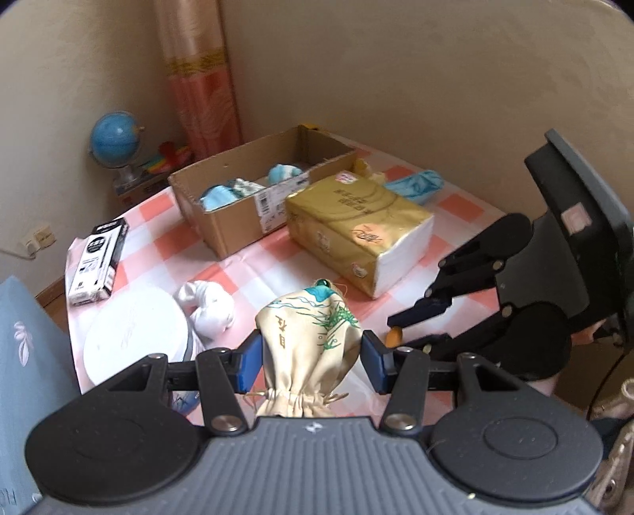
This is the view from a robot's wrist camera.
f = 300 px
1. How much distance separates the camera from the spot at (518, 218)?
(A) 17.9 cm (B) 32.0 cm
A
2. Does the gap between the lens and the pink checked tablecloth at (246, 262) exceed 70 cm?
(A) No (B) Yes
A
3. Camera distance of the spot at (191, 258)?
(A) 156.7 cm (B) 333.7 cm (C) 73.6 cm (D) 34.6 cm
D
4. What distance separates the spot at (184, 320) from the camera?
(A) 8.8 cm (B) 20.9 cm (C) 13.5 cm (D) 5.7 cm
B
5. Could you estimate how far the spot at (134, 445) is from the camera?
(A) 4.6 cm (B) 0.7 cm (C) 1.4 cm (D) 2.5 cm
A
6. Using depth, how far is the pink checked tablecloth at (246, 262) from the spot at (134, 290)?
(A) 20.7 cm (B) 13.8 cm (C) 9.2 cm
B
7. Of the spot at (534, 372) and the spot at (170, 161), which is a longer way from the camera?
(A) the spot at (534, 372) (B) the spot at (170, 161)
B
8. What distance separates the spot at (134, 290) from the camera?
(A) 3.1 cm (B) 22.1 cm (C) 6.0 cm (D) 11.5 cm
B
